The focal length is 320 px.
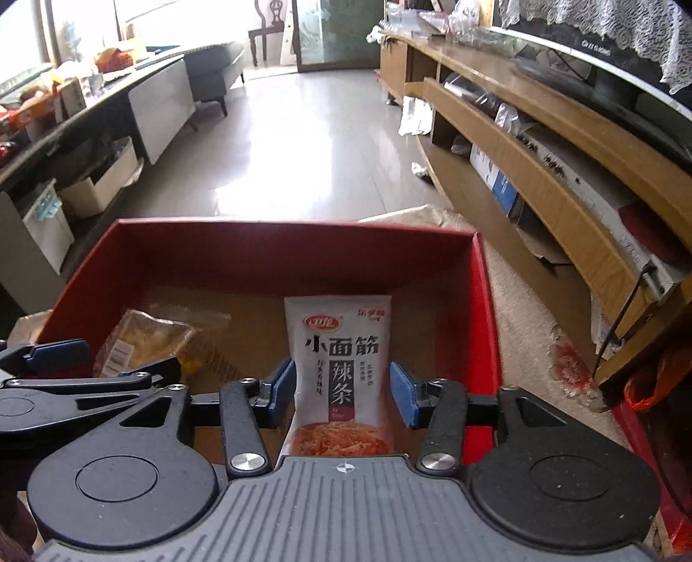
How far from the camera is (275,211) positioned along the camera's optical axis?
2.542ft

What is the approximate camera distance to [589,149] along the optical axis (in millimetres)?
220

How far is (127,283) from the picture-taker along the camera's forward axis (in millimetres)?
226

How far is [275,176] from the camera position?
0.900m

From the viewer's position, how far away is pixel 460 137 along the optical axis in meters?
0.692

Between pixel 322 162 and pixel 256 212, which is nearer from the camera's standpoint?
pixel 256 212

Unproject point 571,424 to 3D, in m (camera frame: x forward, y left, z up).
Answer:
(0.061, -0.055, -0.032)

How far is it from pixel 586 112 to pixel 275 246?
0.441 metres

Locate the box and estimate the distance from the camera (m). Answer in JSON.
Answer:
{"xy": [303, 229], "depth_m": 0.195}

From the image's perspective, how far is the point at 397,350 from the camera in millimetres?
203

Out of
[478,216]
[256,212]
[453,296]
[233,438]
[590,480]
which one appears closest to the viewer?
[590,480]

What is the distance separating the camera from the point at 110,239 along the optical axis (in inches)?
8.10

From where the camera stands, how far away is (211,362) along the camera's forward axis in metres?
0.203

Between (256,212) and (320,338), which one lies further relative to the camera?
(256,212)

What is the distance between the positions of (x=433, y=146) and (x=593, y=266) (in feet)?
1.937

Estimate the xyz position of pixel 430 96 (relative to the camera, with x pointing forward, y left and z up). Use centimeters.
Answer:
(61.1, -18.8, 44.3)

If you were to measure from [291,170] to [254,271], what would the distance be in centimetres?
78.6

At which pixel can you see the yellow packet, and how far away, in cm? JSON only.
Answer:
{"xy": [143, 341], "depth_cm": 17.7}

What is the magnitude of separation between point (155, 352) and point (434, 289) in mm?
186
